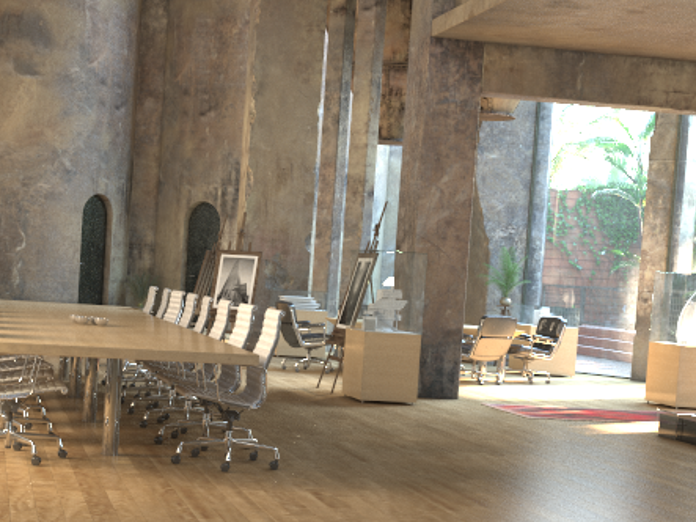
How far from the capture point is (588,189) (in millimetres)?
38531

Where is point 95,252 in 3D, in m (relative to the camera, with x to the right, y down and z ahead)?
(-5.21, -0.18, 28.26)

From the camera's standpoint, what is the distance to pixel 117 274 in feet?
94.2

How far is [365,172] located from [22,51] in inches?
364

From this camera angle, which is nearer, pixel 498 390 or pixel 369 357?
pixel 369 357

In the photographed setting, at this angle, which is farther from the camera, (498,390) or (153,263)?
(153,263)

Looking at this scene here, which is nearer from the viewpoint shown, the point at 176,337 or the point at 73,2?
the point at 176,337

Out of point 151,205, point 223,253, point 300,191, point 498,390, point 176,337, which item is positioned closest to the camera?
point 176,337

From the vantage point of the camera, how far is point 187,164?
2882 centimetres

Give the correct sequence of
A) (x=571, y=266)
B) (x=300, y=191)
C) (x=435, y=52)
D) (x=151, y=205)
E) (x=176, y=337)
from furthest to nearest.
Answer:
(x=571, y=266), (x=151, y=205), (x=300, y=191), (x=435, y=52), (x=176, y=337)

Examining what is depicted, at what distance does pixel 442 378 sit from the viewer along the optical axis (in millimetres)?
15068

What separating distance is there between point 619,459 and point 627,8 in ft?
14.9

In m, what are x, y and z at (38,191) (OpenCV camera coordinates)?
(-6.11, -1.38, 27.10)

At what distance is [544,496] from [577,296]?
30.3 metres

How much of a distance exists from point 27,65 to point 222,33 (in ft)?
13.3

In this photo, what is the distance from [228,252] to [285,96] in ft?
9.89

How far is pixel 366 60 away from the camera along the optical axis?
69.5 ft

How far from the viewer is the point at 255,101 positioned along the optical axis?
21.6 metres

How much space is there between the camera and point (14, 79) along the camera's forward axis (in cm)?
2692

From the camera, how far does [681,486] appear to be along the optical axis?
9354 mm

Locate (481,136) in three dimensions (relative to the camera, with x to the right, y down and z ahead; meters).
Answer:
(2.07, -1.93, 22.01)

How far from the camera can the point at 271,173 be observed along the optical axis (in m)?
21.7

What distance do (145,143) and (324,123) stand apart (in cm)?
761
